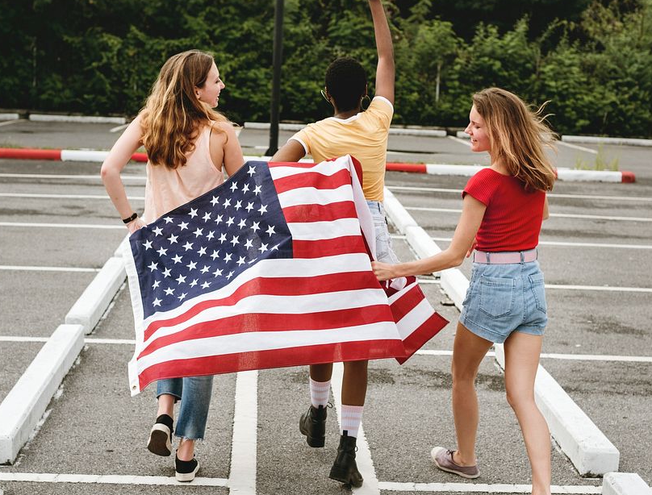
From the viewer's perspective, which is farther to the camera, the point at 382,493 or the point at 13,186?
the point at 13,186

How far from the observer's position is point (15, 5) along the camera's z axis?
25587 mm

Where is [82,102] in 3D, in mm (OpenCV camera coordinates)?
(-6609, -3934, 26032)

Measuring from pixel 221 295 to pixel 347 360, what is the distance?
0.64 metres

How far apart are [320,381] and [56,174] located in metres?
11.5

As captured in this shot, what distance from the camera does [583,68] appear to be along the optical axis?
2877 cm

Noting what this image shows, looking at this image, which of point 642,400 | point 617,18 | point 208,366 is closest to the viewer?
point 208,366

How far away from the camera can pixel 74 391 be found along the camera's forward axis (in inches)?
226

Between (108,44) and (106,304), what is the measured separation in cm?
1935

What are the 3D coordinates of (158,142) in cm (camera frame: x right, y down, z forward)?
(-77, -48, 441)

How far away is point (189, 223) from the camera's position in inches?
177

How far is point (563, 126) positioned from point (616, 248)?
17488 mm

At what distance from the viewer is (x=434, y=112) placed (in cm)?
2711

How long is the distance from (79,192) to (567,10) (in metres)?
27.2

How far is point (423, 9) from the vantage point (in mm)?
28603

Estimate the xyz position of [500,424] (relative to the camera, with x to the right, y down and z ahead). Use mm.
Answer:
(1006, 1020, 5458)

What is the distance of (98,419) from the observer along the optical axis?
209 inches

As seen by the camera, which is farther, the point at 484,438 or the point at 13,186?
the point at 13,186

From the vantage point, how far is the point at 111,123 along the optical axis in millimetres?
25180

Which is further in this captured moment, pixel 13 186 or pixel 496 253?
pixel 13 186

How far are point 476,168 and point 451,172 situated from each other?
47 cm

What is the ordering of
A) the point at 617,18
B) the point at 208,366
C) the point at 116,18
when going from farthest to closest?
1. the point at 617,18
2. the point at 116,18
3. the point at 208,366

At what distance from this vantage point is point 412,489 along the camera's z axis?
455 cm
